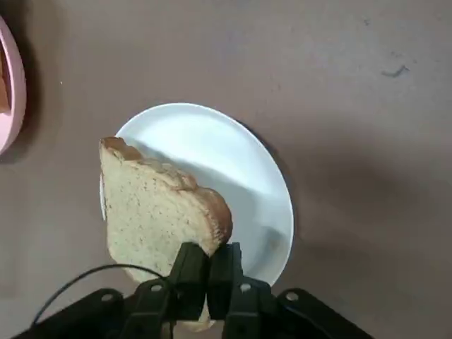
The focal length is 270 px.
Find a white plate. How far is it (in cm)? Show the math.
Position in the image: (206, 143)
Opposite edges: (158, 106), (290, 248)
Size in pixels = √((290 − 158)² + (248 − 106)²) = 194 px
Physical size ≈ 15.0 cm
Distance = focal length × physical size / size in pixels = 270 × 15.0 / 194 = 20.9 cm
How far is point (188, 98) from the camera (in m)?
0.230
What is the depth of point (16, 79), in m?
0.270
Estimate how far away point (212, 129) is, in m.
0.218
